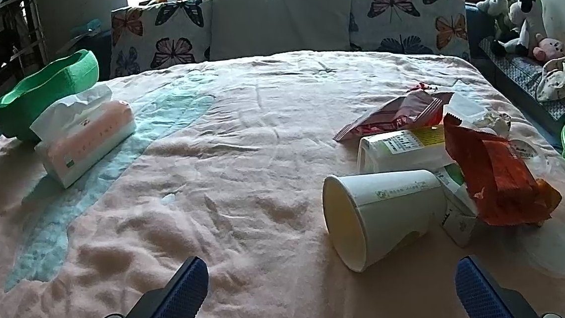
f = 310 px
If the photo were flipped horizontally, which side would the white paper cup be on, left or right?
Left

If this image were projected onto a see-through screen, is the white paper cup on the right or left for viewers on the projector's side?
Right

